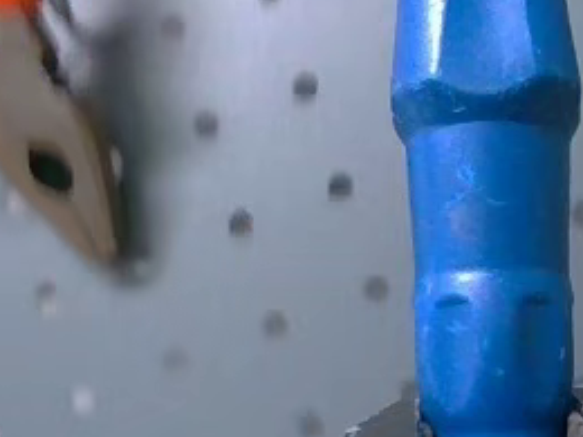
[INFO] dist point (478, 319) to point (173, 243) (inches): 5.9
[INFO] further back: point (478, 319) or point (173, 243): point (173, 243)
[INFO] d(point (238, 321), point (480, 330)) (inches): 5.6
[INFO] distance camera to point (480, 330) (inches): 3.5
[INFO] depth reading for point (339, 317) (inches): 8.7
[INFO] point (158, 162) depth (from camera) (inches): 9.3
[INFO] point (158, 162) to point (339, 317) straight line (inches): 2.4
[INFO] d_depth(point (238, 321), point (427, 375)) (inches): 5.2
